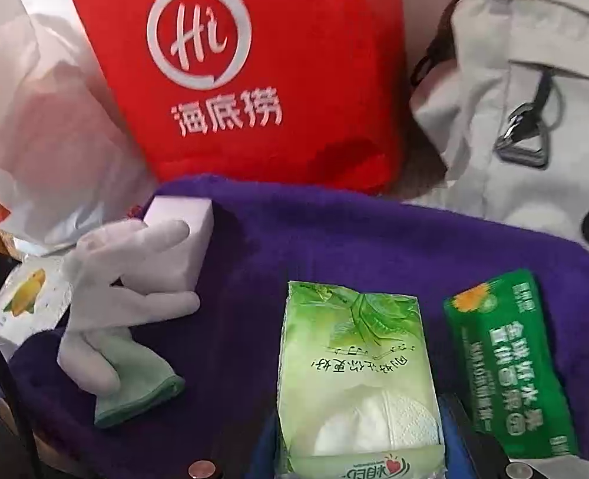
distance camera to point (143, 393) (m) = 0.188
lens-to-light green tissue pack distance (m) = 0.103
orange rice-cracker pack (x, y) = orange rice-cracker pack not visible
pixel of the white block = (194, 253)
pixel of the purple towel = (294, 261)
